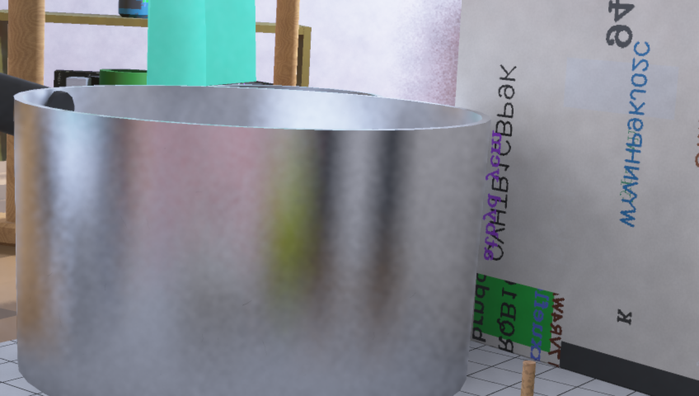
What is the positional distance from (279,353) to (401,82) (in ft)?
9.640

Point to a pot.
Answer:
[242,240]

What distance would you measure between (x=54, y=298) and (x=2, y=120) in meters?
0.102

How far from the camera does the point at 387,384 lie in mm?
419

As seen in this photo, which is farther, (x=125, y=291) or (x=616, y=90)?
(x=616, y=90)

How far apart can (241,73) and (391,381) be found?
1.693ft

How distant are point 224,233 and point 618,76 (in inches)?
6.37

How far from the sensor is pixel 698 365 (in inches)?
17.65

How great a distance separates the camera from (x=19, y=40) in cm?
66.7

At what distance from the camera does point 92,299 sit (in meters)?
0.409

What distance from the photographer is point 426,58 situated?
331.6 centimetres

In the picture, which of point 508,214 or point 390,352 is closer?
point 390,352

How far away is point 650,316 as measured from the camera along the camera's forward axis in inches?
18.18

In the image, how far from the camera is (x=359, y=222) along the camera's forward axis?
1.318ft

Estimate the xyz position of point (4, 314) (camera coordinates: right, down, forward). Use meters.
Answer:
(-0.143, 0.048, 0.539)

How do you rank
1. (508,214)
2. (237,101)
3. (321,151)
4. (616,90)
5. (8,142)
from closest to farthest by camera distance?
(321,151) → (616,90) → (508,214) → (237,101) → (8,142)

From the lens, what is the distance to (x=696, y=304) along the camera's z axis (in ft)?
1.468

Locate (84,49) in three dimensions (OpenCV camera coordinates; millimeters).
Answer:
(-645, -362, 3167)
